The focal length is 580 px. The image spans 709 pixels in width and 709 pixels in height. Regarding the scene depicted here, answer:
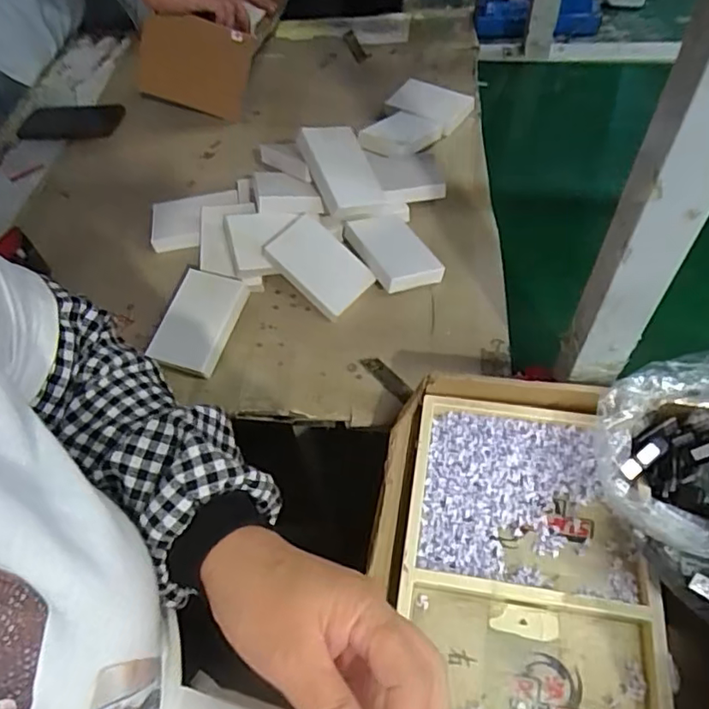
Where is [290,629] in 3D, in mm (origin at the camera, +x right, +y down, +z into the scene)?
(-27, 115, 246)

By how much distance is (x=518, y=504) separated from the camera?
0.505m

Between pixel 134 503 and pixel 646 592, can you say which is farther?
pixel 646 592

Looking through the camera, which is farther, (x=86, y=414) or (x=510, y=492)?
(x=510, y=492)

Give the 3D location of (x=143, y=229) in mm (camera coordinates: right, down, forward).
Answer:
(-279, -166, 773)

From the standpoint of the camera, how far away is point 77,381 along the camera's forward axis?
1.078ft

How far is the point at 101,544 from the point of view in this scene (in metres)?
0.239

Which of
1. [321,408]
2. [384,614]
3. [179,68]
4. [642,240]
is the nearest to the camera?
[384,614]

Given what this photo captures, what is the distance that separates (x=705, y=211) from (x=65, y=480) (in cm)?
37.8

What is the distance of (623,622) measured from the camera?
1.475 feet

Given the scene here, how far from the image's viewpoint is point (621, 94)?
0.925 m

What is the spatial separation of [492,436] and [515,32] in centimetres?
76.2

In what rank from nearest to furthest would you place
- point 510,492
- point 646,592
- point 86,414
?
point 86,414, point 646,592, point 510,492

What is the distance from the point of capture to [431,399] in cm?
55.1

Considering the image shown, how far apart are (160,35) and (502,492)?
2.852ft

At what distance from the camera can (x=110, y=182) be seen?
84.4cm

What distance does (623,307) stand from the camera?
43.6 centimetres

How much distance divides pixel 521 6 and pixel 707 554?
0.896 metres

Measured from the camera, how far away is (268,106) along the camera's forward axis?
925mm

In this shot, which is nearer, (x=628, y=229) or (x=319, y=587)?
(x=319, y=587)

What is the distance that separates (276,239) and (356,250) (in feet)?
0.328

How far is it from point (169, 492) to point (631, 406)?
39.0cm

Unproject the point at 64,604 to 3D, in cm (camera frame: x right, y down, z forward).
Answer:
(-10.5, 9.1, 21.4)
